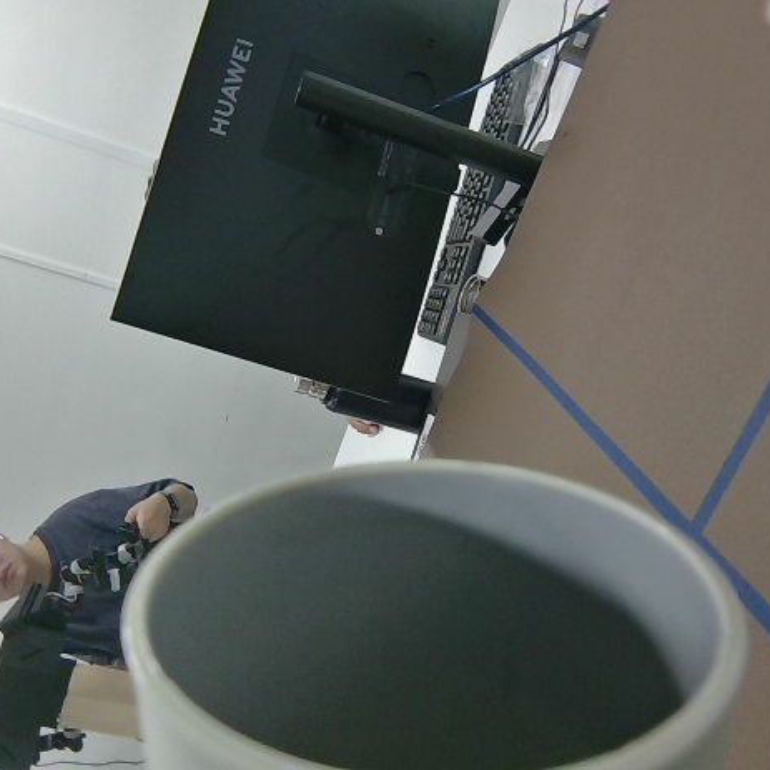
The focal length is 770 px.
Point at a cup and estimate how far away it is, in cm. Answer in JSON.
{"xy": [434, 612], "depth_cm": 17.0}
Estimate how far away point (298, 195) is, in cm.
82.8
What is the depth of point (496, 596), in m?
0.17
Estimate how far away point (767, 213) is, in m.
0.42
